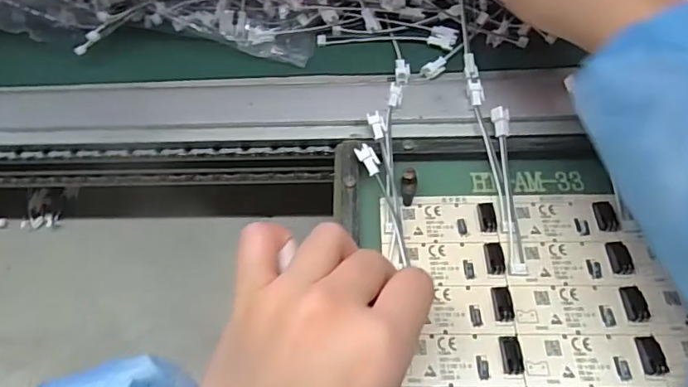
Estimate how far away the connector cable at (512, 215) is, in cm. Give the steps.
Endpoints: (499, 105), (518, 275)
Physical span ≈ 9.7 cm
Span in the image = √((518 - 499)² + (275 - 105)²) = 171 px
Focal length ≈ 500 px
Depth = focal length × physical span / span in the image = 500 × 9.7 / 171 = 28.4 cm
